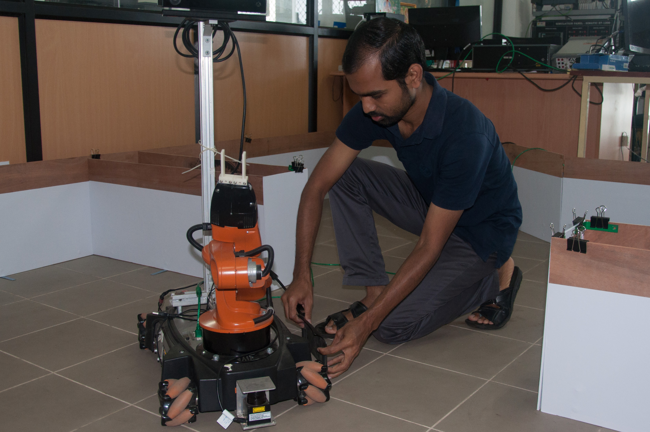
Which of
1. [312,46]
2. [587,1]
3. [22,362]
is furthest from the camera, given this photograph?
[587,1]

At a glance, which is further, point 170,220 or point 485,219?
point 170,220

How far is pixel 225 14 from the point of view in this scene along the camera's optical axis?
1688 mm

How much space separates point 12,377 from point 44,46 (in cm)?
175

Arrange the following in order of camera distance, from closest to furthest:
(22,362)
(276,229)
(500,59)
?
(22,362), (276,229), (500,59)

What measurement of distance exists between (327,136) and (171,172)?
6.62 ft

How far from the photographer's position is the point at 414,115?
170 cm

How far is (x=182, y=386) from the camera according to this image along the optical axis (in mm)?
1375

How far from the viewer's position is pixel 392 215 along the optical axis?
6.73ft

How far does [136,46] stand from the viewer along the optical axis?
314 centimetres

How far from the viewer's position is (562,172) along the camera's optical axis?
9.48 ft

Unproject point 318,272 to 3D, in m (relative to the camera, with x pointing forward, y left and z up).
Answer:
(2.58, 0.03, -0.25)

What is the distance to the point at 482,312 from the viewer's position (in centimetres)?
203

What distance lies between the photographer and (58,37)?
2.79 m

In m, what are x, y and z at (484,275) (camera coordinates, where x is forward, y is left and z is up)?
(1.95, -0.54, -0.20)

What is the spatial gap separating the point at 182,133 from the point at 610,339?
2.76 metres

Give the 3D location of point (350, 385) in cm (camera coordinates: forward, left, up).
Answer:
(159, -7, -47)

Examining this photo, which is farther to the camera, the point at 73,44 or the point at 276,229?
the point at 73,44

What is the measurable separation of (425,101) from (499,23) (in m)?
5.20

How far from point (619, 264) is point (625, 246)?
227 mm

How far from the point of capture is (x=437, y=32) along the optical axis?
4.10m

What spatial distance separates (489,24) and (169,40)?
4.20 metres

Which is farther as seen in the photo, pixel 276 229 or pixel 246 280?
pixel 276 229
